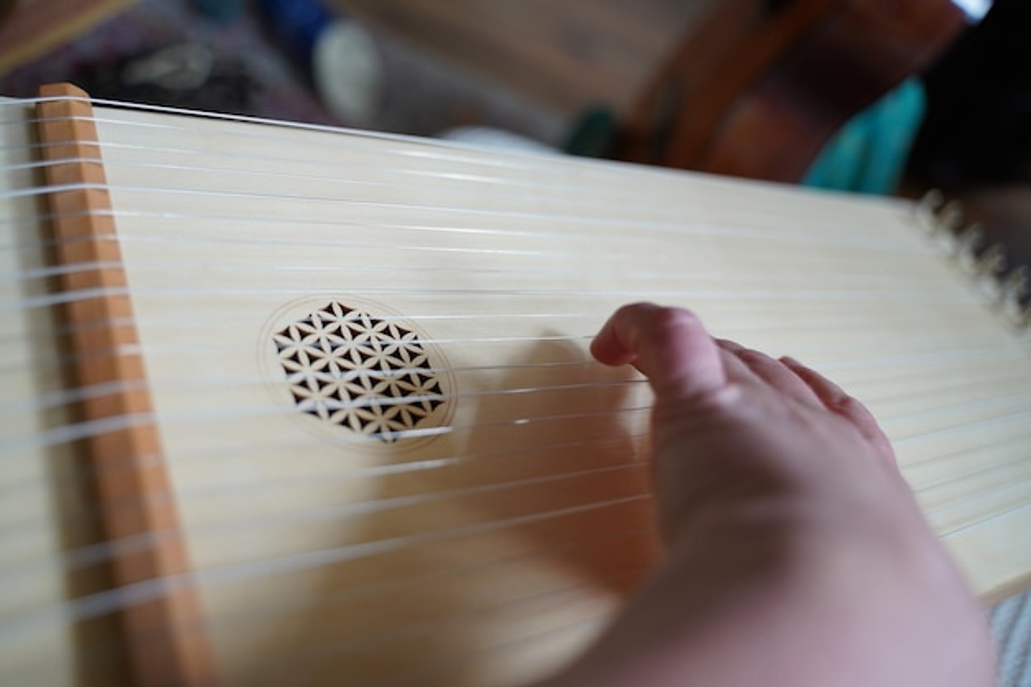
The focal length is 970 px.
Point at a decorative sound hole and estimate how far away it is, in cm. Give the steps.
Pixel: (358, 371)
Edges: (275, 333), (437, 407)
Apparent span = sqrt((437 - 275)^2 + (407 - 333)^2) = 178 px
Physical span ≈ 6.5 cm
Distance = focal length * physical span / apparent span = 970 * 6.5 / 178 = 35.4 cm
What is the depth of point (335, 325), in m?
0.360
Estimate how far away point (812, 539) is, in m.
0.287
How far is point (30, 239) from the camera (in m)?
0.335
